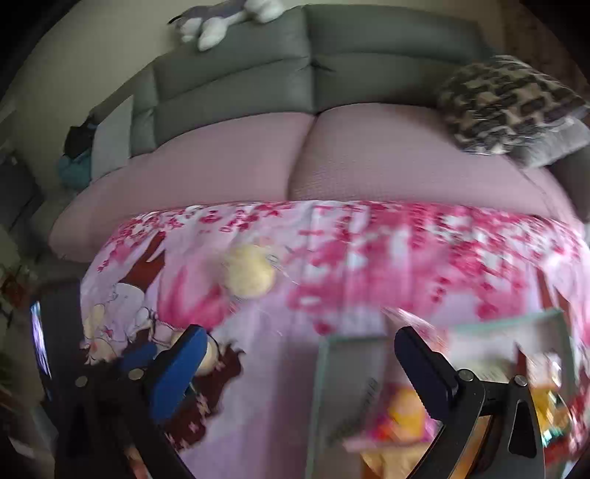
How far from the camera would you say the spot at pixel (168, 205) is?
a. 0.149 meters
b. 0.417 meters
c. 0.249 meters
b.
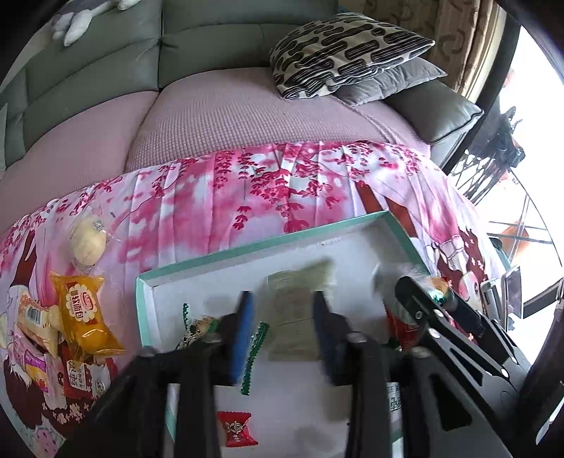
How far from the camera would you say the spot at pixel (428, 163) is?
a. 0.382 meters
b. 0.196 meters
a.
